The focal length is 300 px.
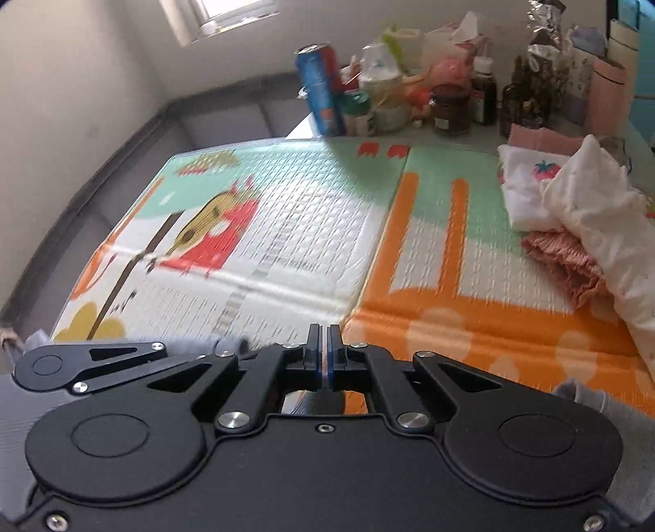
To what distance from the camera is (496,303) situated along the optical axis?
266mm

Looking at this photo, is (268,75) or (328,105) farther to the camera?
(268,75)

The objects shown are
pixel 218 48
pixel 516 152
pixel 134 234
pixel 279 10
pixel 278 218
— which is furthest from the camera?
pixel 218 48

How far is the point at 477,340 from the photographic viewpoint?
25.0 cm

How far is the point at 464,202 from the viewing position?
1.137ft

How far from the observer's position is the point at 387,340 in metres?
0.271

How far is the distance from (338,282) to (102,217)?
1.535m

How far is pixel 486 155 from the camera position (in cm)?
39.0

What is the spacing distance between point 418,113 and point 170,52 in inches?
62.10

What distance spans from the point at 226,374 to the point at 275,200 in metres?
0.378

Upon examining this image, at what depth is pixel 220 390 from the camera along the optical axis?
73 millimetres

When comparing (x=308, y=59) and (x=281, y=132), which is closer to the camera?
(x=308, y=59)

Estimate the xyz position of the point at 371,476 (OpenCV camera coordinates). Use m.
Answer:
(0.007, 0.035, 0.043)

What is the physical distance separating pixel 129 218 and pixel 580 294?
76.4cm

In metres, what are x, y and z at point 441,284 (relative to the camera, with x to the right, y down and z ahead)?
(0.113, 0.015, 0.293)

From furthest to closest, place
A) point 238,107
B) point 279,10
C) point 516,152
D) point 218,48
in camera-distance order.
point 238,107 > point 218,48 > point 279,10 > point 516,152

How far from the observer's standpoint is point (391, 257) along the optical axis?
0.326m

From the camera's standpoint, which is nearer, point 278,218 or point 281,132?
point 278,218

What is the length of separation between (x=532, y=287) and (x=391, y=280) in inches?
5.95

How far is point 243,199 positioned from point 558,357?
45.7cm

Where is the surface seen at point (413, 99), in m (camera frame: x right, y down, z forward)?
(0.147, -0.295, 0.462)

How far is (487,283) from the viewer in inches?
11.02

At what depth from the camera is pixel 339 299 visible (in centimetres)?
31.0
